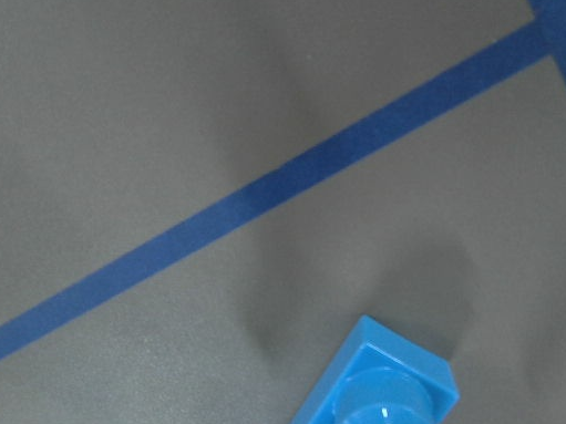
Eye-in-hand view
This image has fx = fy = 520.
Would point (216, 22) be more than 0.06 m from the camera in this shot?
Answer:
Yes.
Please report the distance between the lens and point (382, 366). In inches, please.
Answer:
5.7 in.
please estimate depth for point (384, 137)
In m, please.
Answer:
0.148 m.
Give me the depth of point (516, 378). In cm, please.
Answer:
16.2 cm.
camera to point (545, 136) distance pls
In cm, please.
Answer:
14.3 cm.
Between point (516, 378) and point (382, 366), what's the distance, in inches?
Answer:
2.0 in.
